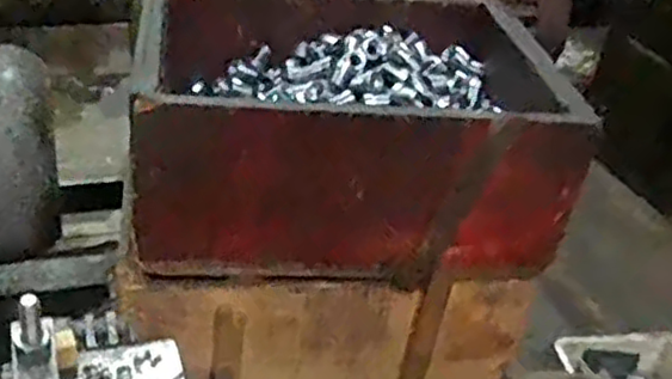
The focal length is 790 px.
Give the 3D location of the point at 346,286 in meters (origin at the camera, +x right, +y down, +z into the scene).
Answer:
(0.008, 0.080, 0.670)

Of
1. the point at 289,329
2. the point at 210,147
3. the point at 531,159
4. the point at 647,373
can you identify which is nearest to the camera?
the point at 210,147

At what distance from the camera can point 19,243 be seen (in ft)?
2.074

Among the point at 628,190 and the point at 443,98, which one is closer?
the point at 443,98

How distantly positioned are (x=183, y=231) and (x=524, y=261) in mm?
284

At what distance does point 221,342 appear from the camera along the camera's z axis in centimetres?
67.6

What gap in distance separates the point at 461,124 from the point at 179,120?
0.678 ft

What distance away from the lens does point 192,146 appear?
0.561 meters

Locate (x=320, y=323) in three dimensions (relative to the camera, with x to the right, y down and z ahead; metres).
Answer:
(-0.014, 0.114, 0.689)

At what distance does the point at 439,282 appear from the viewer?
677 millimetres

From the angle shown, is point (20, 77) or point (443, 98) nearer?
point (20, 77)

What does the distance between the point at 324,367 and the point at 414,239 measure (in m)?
0.160

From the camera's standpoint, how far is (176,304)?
64.4cm

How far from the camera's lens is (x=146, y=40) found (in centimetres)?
61.4

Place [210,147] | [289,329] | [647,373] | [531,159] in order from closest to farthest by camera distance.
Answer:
1. [210,147]
2. [531,159]
3. [289,329]
4. [647,373]

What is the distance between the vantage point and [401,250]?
64.8cm

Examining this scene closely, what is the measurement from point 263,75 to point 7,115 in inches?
9.73

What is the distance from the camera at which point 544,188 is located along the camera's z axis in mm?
638

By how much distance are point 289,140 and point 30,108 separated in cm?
23.1

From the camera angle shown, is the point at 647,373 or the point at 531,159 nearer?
the point at 531,159

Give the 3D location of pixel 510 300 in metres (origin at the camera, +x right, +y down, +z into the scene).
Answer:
(0.150, 0.095, 0.710)

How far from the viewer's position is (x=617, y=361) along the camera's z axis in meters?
0.837

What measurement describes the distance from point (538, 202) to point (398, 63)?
0.582ft
